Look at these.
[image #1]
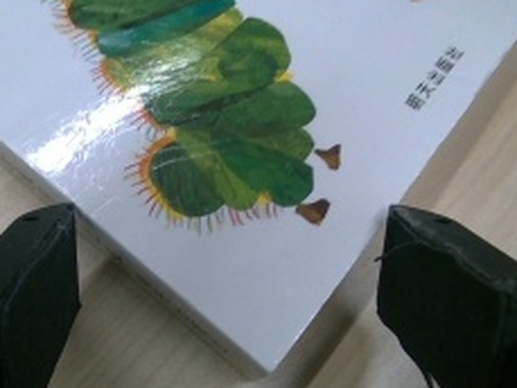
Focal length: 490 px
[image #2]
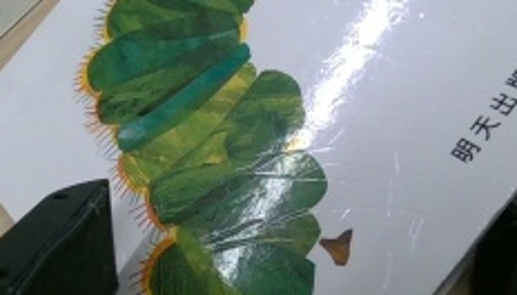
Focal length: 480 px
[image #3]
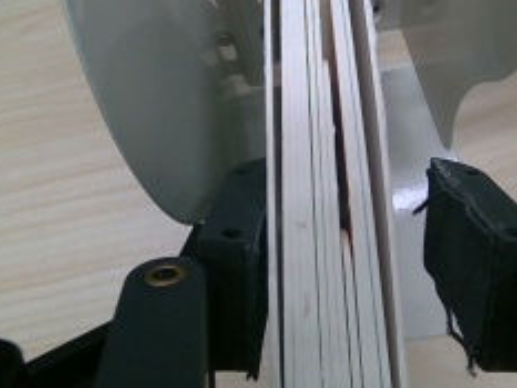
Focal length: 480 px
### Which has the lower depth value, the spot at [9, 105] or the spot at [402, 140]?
spot at [402, 140]

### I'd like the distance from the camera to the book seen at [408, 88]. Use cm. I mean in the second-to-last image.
8.8

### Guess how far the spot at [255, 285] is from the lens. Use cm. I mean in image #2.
8.3

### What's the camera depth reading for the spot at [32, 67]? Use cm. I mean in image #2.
13.1

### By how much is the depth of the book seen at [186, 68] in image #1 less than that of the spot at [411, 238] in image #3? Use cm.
8.9

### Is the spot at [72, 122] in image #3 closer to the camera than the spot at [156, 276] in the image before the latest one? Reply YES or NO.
NO

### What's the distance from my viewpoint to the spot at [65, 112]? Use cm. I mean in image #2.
11.6

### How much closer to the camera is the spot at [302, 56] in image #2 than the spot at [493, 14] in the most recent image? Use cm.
3.1

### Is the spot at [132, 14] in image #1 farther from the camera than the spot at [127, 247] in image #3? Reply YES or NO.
NO

